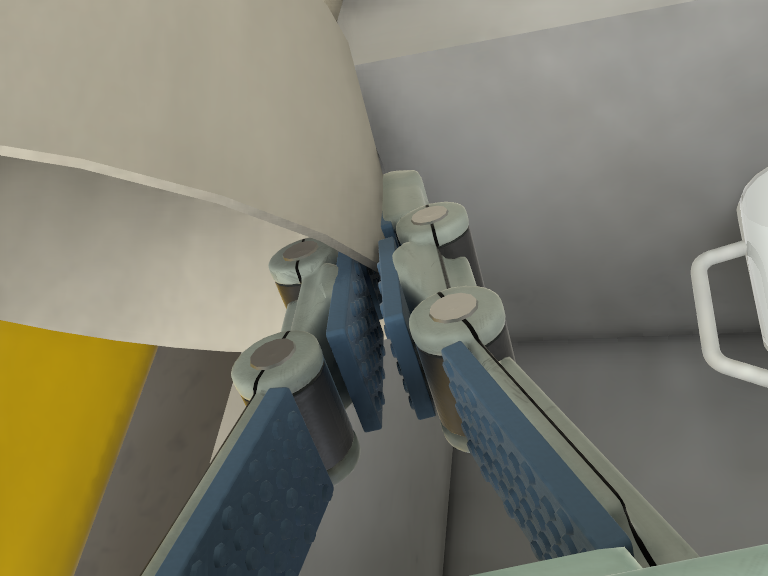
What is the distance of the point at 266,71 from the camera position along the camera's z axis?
13.8cm

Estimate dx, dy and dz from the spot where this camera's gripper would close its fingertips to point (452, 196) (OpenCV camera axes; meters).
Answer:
(0.062, -0.071, 0.423)

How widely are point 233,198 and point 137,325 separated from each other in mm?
162

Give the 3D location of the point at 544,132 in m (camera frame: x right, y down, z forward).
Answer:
(0.125, -0.121, 0.519)

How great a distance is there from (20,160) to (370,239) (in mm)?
154

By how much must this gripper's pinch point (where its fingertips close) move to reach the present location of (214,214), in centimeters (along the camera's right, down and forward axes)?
(-6.4, -1.8, 8.7)

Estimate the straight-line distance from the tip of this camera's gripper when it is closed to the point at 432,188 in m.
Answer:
0.427

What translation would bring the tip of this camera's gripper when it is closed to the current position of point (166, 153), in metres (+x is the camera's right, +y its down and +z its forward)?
(-0.036, -0.012, -0.058)

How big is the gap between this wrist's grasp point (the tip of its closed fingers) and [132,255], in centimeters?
12.8

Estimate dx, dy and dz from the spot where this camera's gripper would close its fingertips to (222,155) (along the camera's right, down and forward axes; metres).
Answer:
(-0.027, -0.013, -0.052)

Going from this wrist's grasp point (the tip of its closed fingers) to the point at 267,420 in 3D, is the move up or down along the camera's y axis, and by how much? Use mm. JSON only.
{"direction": "down", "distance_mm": 30}

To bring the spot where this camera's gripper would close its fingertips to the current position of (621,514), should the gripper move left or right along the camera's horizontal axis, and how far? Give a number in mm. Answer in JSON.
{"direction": "right", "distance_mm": 26}

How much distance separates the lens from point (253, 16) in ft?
0.471

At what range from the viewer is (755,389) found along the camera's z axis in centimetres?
66.9

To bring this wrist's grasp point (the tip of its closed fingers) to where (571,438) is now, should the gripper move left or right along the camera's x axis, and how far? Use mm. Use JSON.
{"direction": "right", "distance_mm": 26}

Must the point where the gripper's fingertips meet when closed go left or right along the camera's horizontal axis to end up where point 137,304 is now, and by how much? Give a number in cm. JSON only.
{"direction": "left", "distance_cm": 9.4}

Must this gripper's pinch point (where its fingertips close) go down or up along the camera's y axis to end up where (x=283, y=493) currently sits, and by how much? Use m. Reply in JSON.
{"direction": "down", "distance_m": 0.042}

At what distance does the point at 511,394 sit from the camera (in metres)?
0.090

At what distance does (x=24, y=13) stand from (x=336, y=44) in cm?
7.5

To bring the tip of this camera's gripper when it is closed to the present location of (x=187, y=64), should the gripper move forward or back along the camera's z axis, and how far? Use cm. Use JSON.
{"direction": "back", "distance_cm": 4.5}
